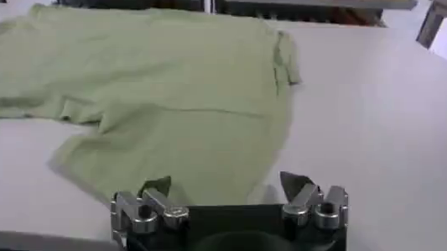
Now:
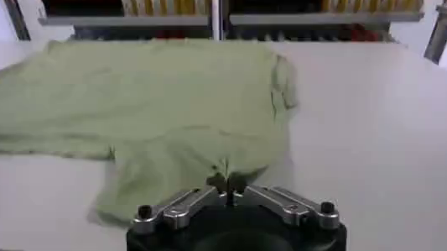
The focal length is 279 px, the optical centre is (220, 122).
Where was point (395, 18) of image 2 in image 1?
[388, 5]
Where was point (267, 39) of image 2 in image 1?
[261, 17]
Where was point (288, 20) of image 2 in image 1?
[283, 0]
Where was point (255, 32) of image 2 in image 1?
[247, 10]
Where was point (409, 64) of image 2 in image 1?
[405, 50]
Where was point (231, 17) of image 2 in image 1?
out of view
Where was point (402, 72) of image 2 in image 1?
[399, 58]
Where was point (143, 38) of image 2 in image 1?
[131, 9]
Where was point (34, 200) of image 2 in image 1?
[12, 174]
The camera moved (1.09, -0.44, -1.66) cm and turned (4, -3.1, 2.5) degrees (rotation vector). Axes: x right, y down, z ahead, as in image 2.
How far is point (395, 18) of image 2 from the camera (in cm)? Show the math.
Match in image 1: (388, 5)
Lens distortion: small
Corrected for the turn = (388, 5) rotated by (-4, 3.1, -2.5) degrees = (399, 16)
Shift in x = 399 - 395 = 4 px, too small to triangulate
Depth ~ 128.8 cm
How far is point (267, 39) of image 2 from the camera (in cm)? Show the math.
Match in image 1: (261, 17)
Lens distortion: small
Corrected for the turn = (261, 17) rotated by (-4, 3.1, -2.5) degrees = (271, 36)
Shift in x = 271 - 267 = 4 px, too small to triangulate
Depth ~ 146.2 cm
